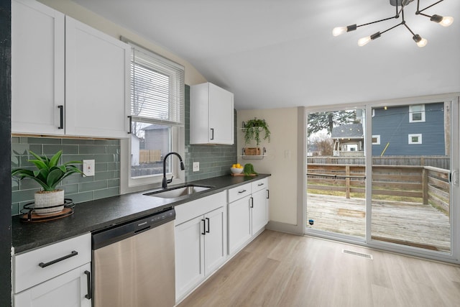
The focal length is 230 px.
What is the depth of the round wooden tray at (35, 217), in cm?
130.3
